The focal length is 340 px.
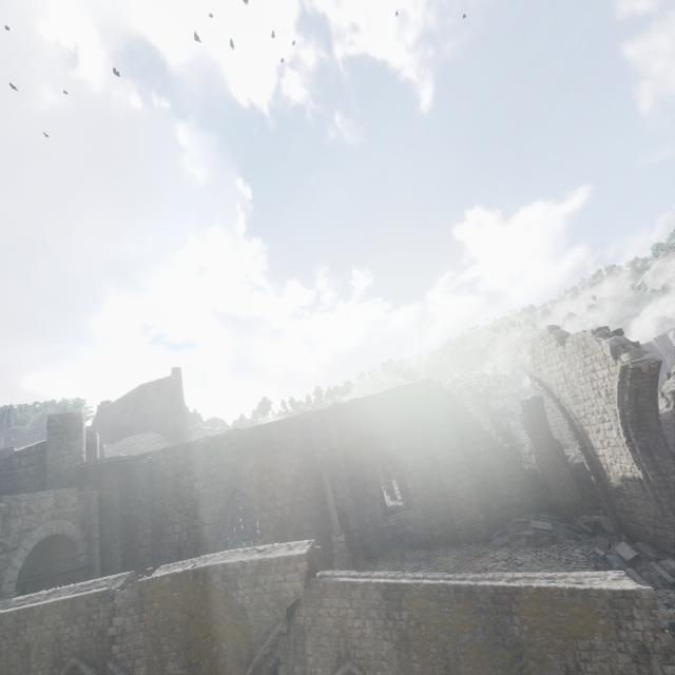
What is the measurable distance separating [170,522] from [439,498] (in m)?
12.9

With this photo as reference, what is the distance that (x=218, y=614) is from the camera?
6934 millimetres

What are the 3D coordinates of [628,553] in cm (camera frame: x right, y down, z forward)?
(862, 640, 1002)

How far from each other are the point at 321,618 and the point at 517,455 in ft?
53.9

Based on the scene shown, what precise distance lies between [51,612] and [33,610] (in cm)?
51

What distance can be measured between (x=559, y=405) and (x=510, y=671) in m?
9.35

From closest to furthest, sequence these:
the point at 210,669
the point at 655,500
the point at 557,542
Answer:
1. the point at 210,669
2. the point at 655,500
3. the point at 557,542

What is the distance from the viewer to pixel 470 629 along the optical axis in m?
6.20

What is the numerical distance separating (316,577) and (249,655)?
180 cm

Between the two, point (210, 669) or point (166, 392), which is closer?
point (210, 669)

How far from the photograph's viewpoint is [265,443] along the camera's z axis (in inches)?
672

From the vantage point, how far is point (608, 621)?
234 inches

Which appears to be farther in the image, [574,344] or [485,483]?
[485,483]

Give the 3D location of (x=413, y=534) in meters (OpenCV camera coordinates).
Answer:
(3.47, 8.93, 15.32)

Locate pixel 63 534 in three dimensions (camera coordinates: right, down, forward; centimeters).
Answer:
(-1065, 765, 1313)

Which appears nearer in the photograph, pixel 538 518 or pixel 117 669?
pixel 117 669

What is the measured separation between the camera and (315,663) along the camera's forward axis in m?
6.44

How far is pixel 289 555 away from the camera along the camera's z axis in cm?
695

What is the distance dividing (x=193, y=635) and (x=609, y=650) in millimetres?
7768

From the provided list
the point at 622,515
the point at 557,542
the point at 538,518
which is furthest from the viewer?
the point at 538,518

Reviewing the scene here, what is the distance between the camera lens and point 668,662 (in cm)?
567

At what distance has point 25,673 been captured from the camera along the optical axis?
25.3ft

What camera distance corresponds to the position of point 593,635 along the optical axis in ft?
19.4
